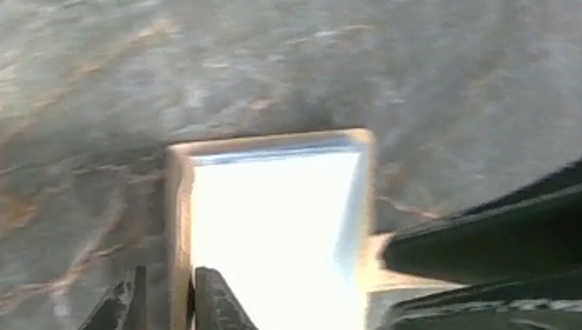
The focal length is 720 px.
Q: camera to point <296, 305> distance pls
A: About 243 mm from the camera.
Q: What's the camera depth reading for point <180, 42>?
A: It's about 211 mm away.
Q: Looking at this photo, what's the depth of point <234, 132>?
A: 228 mm, roughly.
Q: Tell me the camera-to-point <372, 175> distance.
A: That's 271 mm.
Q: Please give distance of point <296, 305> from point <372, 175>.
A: Approximately 58 mm.
